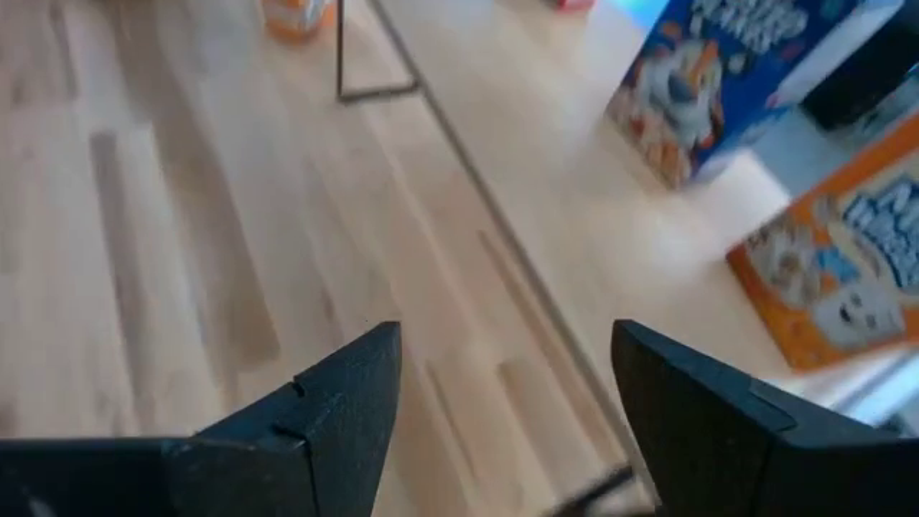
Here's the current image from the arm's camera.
By how much should the gripper move forward to bring its tips level with the orange box located at (824, 266), in m? Format: JSON
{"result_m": 0.098}
Determine the displacement, expressed in the gripper frame, that brings the fingertips to the blue cereal box located at (735, 58). Answer in m. Format: JSON Positive means right and down and forward.
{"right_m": 0.115, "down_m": -0.068, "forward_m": 0.141}
The orange box located at (824, 266) sits on which side of the fingers, left or right? Format: JSON
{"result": "right"}
